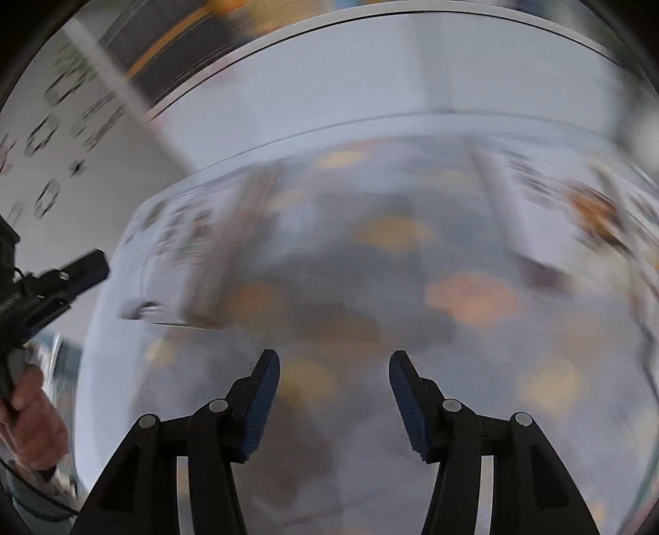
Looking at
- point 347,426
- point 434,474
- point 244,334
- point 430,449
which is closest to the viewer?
point 430,449

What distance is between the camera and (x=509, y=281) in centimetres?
16.5

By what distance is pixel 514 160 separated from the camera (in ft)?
0.707

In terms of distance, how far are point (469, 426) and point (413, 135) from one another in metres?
0.346

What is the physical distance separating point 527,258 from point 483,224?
5.1 cm

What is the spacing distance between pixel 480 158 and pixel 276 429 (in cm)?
34.7

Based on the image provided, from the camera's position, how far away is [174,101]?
1.054 feet

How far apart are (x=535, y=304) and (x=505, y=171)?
0.160 metres

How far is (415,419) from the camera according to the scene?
0.078m

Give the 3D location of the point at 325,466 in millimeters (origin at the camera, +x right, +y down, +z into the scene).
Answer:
(-4, 126, 150)

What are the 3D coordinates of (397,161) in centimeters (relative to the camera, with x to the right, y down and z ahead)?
(7.9, -15.4, 27.2)

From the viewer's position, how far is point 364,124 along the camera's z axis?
13.86 inches

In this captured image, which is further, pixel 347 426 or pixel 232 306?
pixel 232 306

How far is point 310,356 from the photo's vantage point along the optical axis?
0.197 m

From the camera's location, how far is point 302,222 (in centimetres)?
27.3

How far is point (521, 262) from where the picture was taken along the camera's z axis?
0.167m

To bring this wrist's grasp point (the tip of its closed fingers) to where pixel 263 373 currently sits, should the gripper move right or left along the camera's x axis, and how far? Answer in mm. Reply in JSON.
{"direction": "left", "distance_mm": 29}

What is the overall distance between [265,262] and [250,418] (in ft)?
0.671

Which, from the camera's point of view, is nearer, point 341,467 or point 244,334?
point 341,467

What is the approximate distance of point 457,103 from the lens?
0.301 meters

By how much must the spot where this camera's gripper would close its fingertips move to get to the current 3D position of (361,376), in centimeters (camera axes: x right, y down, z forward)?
(2.0, 2.7, 4.7)

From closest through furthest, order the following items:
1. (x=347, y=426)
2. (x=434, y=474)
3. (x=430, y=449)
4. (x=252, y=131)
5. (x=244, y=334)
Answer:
(x=430, y=449) < (x=434, y=474) < (x=347, y=426) < (x=244, y=334) < (x=252, y=131)

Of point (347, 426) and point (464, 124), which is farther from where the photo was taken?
point (464, 124)

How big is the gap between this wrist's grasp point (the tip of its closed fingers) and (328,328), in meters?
0.075

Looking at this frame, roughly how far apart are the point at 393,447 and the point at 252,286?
197 mm

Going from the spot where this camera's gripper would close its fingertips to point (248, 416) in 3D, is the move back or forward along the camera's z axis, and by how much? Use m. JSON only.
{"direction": "back", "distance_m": 0.054}

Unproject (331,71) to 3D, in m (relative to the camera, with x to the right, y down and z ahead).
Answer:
(-0.001, -0.343, 0.292)
